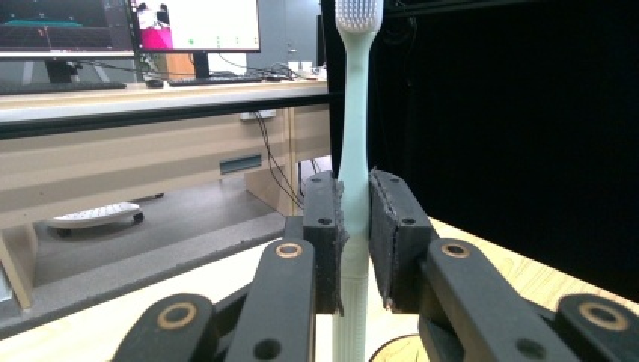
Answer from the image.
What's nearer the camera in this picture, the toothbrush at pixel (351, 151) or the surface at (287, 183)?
the toothbrush at pixel (351, 151)
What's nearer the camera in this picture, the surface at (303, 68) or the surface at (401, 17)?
the surface at (401, 17)
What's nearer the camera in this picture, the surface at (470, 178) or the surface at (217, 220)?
the surface at (470, 178)
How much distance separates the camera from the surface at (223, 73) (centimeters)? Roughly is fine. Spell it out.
one hundred eighty-three centimetres
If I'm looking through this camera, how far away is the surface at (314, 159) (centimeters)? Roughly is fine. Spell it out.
one hundred eighty-three centimetres
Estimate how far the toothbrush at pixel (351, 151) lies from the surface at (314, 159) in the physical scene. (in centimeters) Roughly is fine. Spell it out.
one hundred seventy-four centimetres
